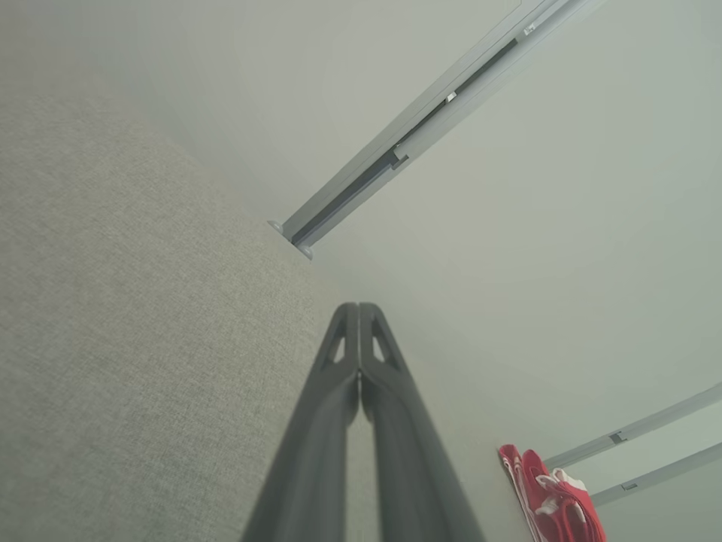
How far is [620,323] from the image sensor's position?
0.839 meters

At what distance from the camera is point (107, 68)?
59.5cm

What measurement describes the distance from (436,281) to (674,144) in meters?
0.496

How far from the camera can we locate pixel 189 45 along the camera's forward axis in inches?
22.83

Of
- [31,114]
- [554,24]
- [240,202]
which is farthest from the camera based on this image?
[554,24]

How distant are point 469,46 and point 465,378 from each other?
28.48 inches

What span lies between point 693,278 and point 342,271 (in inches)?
30.06

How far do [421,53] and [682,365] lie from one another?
38.47 inches

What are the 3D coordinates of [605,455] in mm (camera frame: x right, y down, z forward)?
(725, 544, 1041)

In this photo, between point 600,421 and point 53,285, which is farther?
point 600,421

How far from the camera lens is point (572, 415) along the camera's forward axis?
3.253 feet

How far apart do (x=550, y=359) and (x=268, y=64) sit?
2.870 feet

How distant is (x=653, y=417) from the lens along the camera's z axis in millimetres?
982

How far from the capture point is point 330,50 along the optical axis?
583 millimetres

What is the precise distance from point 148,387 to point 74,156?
0.552 ft

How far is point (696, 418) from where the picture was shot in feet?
3.155

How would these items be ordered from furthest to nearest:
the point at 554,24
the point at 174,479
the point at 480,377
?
the point at 480,377 > the point at 554,24 > the point at 174,479

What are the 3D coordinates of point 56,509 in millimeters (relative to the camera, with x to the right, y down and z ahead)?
(-114, 89, 130)

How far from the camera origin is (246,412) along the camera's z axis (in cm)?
21.8

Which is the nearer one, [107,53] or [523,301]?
[107,53]

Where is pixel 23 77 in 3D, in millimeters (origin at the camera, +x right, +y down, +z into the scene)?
(-236, -136, 255)

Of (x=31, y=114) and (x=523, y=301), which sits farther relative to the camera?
(x=523, y=301)

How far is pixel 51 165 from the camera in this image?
22.4cm
